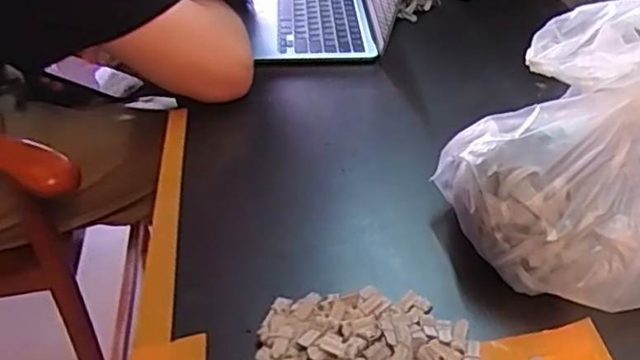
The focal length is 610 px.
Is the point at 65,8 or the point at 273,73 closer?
the point at 65,8

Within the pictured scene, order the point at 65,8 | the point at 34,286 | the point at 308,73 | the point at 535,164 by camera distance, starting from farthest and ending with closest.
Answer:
the point at 34,286
the point at 308,73
the point at 65,8
the point at 535,164

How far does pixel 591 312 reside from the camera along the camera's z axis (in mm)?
448

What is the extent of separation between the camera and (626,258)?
0.425m

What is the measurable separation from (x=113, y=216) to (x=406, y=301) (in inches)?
23.30

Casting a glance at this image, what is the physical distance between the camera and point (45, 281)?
90.9cm

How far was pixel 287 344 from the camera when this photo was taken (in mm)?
434

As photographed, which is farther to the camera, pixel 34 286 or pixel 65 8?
pixel 34 286

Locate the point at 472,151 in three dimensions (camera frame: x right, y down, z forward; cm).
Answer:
(12.4, -2.3, 48.2)

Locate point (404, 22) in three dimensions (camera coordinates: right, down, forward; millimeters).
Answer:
(134, -245, 936)

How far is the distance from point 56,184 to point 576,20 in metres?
0.603

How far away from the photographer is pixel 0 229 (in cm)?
89.0

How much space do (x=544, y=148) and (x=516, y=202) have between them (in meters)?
0.051

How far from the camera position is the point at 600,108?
0.455 meters

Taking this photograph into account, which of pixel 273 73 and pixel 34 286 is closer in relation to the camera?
pixel 273 73

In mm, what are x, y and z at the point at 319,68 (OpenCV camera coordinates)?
(4, -142, 789)

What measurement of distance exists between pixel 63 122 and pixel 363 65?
0.394 metres

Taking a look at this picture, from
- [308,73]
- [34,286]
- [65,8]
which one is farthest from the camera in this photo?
[34,286]

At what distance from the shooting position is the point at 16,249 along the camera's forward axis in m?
0.926

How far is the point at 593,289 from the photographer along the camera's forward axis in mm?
438

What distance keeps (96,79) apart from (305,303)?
0.645 metres

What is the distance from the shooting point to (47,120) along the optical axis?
0.881 meters

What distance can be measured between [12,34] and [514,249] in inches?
21.65
